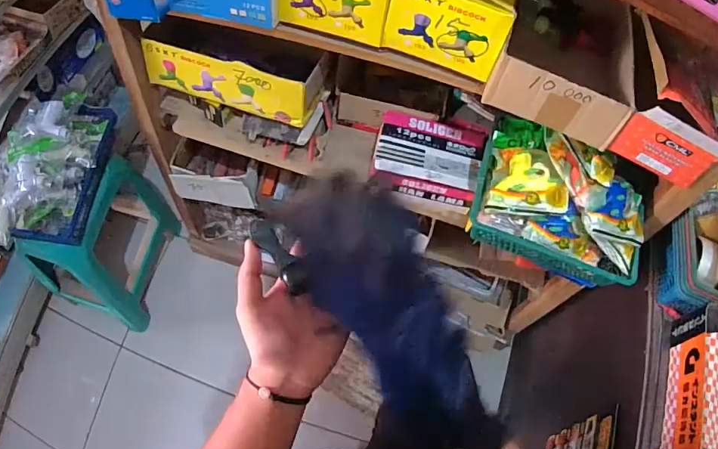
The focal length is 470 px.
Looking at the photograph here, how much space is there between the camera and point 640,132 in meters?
0.523

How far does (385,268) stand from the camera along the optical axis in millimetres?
325

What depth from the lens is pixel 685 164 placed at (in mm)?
529

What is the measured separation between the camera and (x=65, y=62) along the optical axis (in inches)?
46.42

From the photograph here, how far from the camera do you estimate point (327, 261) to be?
335 mm

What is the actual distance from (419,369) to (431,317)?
0.129 feet

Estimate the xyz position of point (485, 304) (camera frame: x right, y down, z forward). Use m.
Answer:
(0.344, 0.217, 1.227)

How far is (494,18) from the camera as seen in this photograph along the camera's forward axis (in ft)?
1.647

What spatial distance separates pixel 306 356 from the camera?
349mm

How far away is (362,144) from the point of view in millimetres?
833

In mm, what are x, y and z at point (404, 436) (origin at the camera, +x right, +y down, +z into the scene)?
(33, 162, 328)

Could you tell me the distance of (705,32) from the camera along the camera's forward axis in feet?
1.173

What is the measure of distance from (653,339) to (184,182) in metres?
0.989

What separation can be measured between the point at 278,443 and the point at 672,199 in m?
0.650

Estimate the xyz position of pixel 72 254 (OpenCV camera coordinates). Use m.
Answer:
(-0.690, 0.065, 0.963)
